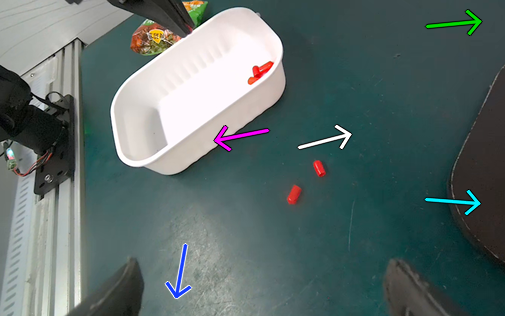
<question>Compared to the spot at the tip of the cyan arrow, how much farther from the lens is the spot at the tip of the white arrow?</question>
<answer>It's 87 millimetres farther away.</answer>
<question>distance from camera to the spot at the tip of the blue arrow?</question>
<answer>About 302 millimetres from the camera.</answer>
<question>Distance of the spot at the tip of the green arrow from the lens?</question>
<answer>Approximately 312 millimetres.</answer>
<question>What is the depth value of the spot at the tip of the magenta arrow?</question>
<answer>354 millimetres from the camera.</answer>
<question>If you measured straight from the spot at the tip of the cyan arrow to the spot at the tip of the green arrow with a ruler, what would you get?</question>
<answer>approx 242 millimetres</answer>
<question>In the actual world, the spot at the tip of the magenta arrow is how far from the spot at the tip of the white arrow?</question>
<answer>Straight line: 175 millimetres.</answer>
